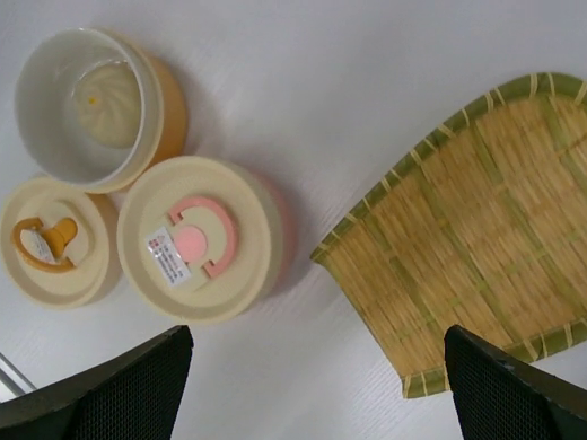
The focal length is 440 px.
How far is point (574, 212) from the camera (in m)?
0.296
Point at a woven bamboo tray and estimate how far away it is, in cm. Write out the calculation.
Position in the image: (527, 226)
Edges: (433, 131), (576, 343)
Apparent size = √((576 - 433)² + (343 - 131)²) = 256 px
Physical size ≈ 16.5 cm
Distance from the camera = focal length × physical size / apparent size = 440 × 16.5 / 256 = 28.4 cm
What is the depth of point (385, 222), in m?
0.309
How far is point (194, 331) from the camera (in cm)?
37.9
